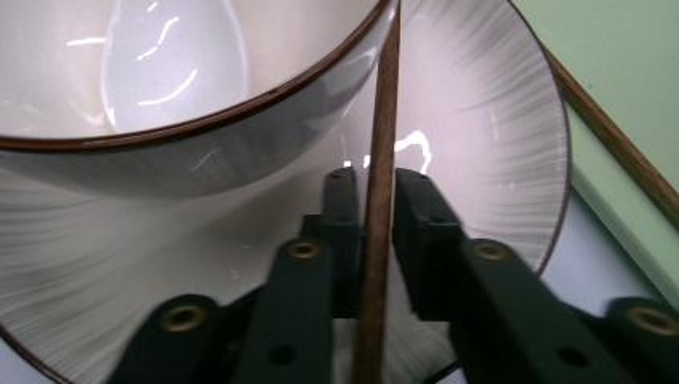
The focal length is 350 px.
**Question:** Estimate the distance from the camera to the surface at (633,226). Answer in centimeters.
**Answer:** 13.0 centimetres

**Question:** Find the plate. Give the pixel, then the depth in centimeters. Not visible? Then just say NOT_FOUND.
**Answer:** (495,160), 12.2 centimetres

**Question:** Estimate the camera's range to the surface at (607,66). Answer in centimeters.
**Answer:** 15.9 centimetres

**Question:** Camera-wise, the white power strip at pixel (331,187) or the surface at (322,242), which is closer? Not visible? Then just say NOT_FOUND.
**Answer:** NOT_FOUND

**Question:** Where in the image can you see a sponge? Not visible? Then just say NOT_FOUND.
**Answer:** NOT_FOUND

